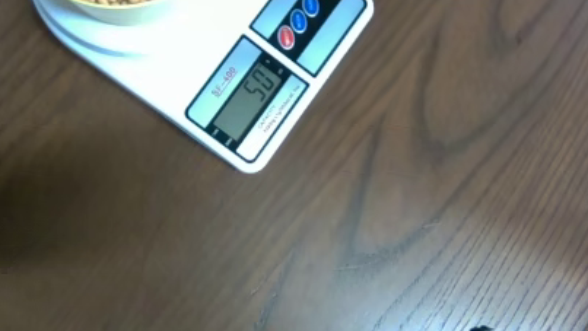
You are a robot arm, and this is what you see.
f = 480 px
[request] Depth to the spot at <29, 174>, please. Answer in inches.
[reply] approximately 11.8 inches
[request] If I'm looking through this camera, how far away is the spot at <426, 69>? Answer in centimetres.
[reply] approximately 35.7 centimetres
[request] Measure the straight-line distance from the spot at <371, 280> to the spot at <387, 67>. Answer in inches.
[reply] approximately 5.9 inches
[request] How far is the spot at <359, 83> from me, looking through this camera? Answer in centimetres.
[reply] approximately 34.7 centimetres
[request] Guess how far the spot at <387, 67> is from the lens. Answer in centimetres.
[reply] approximately 35.2 centimetres
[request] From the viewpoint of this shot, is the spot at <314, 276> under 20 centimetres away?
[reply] no
